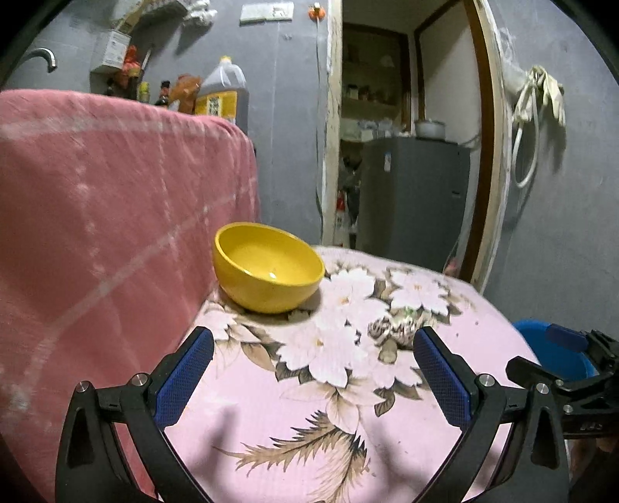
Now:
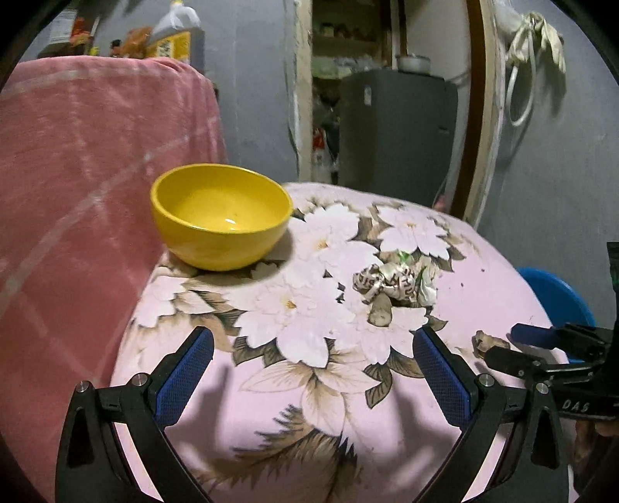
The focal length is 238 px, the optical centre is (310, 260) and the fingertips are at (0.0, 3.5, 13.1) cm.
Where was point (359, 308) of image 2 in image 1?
[371, 349]
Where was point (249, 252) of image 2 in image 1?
[288, 300]
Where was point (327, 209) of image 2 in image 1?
[349, 272]
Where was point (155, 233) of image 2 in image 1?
[206, 275]
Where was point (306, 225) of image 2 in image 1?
[332, 284]
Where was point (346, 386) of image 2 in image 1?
[360, 401]
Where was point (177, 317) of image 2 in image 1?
[230, 342]
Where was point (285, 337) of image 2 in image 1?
[315, 365]
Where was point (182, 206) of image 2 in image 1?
[235, 256]
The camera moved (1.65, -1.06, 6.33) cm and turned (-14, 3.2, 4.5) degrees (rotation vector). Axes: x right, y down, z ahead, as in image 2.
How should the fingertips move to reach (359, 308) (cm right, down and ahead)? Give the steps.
In image 1: (371, 349)
Lens distortion: too large to triangulate
Depth by eye ≈ 20.6 cm
Right of the camera ≈ 4.4 cm
Down from the camera ≈ 4.2 cm
Offset = (right, down, depth) - fingertips = (4.4, 4.2, 20.6) - (0.0, 3.5, 13.1) = (4.4, 0.7, 7.5) cm
Between the fingers? no
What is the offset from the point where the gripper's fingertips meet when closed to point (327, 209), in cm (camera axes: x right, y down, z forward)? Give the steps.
In image 1: (349, 272)
Lens distortion: small
With the camera's turn undone = (349, 272) rotated by (14, -3.2, -4.5) degrees = (335, 211)
Shift in x = 335 - 327 = 8 px, too small to triangulate
Depth by eye ≈ 29.9 cm
Right of the camera = (x - centre x) × depth / focal length = (327 - 310) × 29.9 / 238 = 2.1 cm
Down from the camera = (y - centre y) × depth / focal length = (209 - 260) × 29.9 / 238 = -6.4 cm
Offset = (right, down, depth) - fingertips = (2.1, -6.4, 29.9) - (0.0, 3.5, 13.1) = (2.1, -9.9, 16.8) cm
Between the fingers? no
